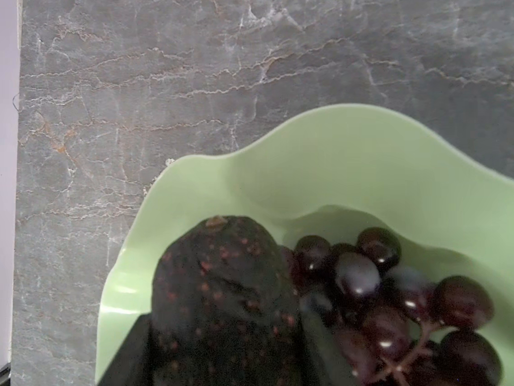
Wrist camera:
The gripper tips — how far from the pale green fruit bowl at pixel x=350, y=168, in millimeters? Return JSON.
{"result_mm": 72}
